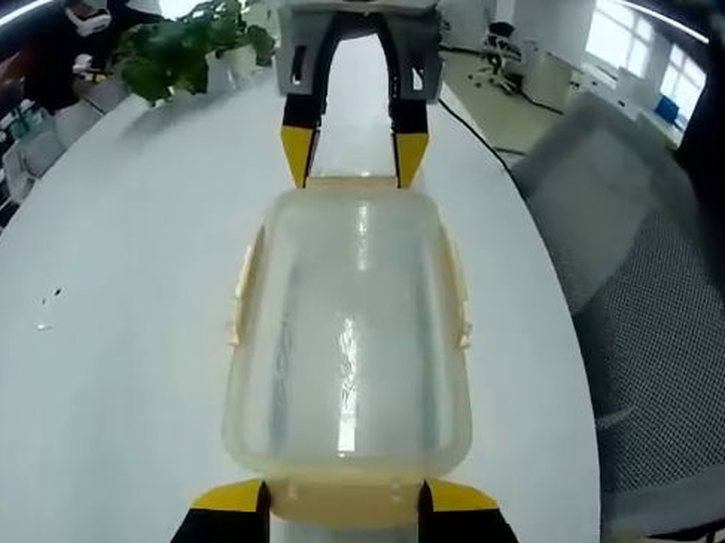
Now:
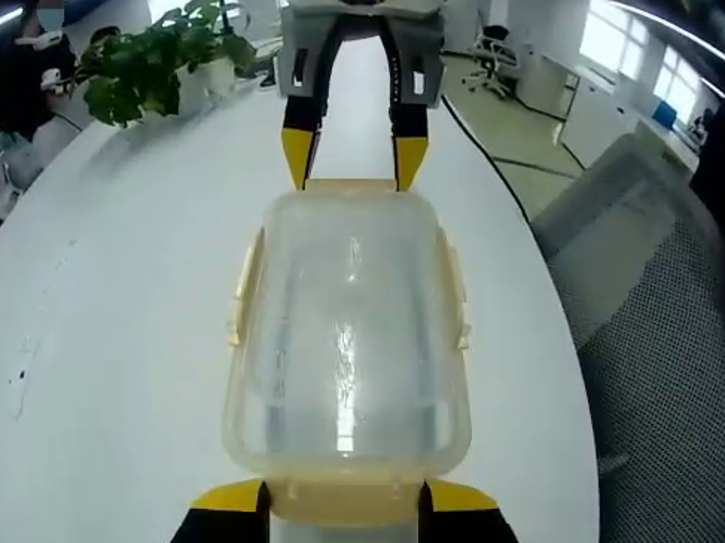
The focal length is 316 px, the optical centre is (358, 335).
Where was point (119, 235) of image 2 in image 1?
[159, 181]
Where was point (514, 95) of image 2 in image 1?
[520, 91]
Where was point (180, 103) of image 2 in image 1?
[208, 84]
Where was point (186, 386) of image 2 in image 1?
[220, 268]
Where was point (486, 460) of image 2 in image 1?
[470, 318]
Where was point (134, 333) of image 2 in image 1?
[175, 240]
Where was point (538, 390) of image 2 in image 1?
[513, 275]
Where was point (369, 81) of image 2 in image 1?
[374, 76]
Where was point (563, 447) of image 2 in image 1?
[541, 320]
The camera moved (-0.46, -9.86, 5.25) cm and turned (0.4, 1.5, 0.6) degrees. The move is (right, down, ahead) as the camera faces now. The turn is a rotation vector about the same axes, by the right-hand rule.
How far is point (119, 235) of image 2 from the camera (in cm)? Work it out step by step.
Same point in image 1: (159, 181)
Lens distortion: too large to triangulate
Depth ≈ 30.1 cm
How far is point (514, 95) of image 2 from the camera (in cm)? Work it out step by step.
Same point in image 1: (520, 91)
Lens distortion: too large to triangulate
Depth ≈ 257.2 cm
